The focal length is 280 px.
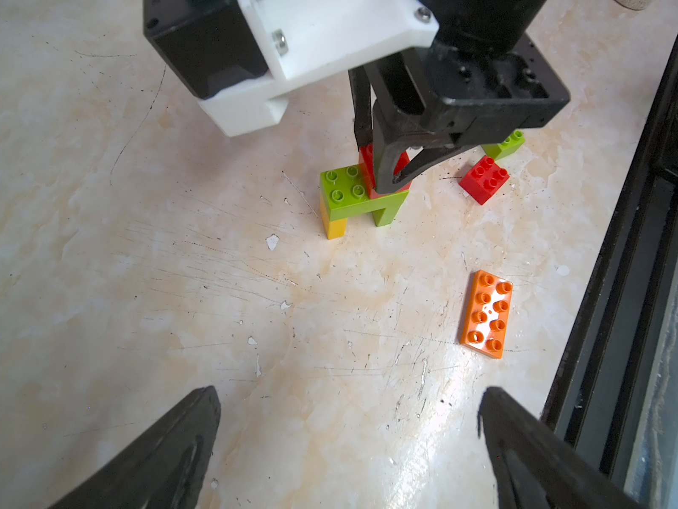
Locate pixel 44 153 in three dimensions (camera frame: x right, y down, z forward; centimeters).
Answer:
(-27.7, -8.9, 26.8)

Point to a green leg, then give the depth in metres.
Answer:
(388, 215), 0.247 metres

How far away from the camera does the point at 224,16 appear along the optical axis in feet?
0.275

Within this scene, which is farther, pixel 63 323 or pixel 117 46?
pixel 117 46

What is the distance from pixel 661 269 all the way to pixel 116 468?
1.365 ft

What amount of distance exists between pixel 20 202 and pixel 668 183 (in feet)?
2.124

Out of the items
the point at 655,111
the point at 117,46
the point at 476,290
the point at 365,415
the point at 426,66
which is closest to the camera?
the point at 426,66

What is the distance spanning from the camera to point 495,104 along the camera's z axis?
9.7cm

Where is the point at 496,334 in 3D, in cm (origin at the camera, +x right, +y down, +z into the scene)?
(13.1, 6.1, 23.6)

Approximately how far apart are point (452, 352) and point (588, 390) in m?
0.115

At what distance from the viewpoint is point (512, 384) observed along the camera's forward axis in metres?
0.234

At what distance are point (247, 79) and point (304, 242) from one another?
16.6 cm

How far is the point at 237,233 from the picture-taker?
0.845 feet

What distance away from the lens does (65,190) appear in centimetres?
25.9

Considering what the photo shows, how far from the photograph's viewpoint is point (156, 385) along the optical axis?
21.8cm

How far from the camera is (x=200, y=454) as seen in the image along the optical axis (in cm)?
8.9

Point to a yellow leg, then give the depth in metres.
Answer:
[333,227], 0.240 metres

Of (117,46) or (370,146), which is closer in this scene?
(370,146)

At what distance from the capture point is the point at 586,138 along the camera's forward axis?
31.7cm

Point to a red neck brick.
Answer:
(367,170)
